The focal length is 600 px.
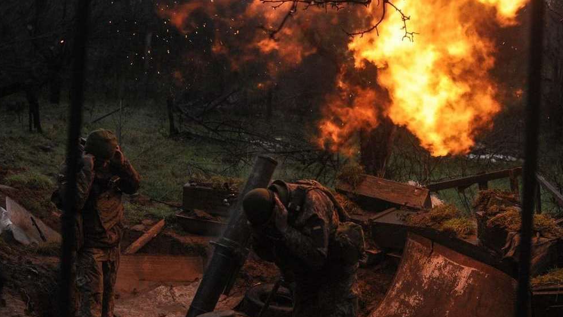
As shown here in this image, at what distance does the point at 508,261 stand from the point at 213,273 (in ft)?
9.63

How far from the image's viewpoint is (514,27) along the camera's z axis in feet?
36.0

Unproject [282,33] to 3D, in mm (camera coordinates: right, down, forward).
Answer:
(27, -2437, 11693)

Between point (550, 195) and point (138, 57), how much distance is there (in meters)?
17.3

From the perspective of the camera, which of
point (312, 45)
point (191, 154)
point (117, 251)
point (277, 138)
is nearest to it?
point (117, 251)

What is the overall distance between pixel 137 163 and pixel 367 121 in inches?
269

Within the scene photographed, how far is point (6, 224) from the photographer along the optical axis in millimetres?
8176

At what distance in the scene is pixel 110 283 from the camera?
6237mm

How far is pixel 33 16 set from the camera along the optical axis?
1664 cm

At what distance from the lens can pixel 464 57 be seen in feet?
32.9

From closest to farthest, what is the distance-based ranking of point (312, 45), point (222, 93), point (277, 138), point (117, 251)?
point (117, 251) → point (312, 45) → point (277, 138) → point (222, 93)

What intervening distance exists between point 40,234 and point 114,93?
1845 cm

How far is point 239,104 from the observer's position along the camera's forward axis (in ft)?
68.4

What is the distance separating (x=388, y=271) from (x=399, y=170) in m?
3.85

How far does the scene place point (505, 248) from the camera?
6063 millimetres

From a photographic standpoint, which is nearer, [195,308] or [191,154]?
[195,308]

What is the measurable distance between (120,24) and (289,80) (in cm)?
1147

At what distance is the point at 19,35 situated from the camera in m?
15.1

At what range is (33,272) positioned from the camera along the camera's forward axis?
22.7 feet

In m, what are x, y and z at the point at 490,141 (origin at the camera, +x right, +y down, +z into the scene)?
(5.25, -0.42, 15.08)

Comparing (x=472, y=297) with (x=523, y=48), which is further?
(x=523, y=48)

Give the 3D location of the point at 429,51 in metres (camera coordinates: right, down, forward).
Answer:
(2.44, -1.76, 9.89)

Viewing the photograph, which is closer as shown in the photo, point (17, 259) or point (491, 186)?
point (17, 259)
